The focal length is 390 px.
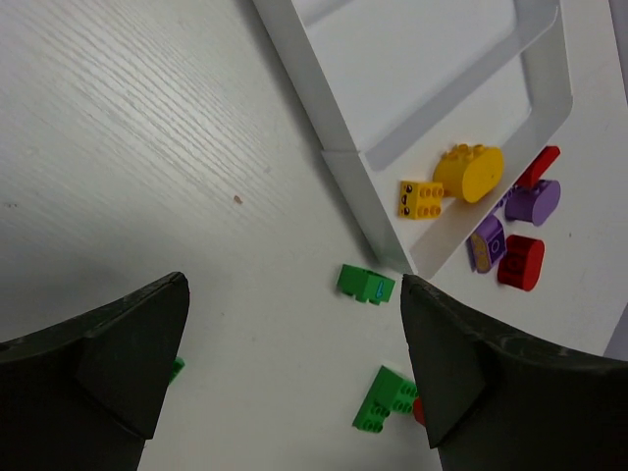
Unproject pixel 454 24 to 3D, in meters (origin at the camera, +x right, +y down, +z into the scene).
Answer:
(0.127, -0.184, 0.327)

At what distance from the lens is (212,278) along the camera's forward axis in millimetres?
256

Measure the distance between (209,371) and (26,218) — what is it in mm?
148

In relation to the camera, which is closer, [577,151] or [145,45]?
[145,45]

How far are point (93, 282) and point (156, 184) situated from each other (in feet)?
0.214

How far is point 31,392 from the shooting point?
0.067 meters

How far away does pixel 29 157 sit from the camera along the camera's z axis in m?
0.188

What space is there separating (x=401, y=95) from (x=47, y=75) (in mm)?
241

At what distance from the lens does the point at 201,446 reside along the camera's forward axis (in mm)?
280

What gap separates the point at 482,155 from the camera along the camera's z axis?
13.28 inches

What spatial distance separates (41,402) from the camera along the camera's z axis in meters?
0.069

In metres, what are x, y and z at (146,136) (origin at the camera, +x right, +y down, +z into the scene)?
(-0.090, -0.057, 0.215)

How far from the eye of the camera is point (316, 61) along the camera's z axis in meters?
0.222

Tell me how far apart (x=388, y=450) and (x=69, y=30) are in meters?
0.451

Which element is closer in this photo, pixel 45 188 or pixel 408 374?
pixel 45 188

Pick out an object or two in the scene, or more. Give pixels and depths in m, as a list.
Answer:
- green brick (366, 285): 0.295 m

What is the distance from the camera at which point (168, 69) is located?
21.3 cm

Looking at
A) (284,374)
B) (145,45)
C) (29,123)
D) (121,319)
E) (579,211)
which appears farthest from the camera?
(579,211)
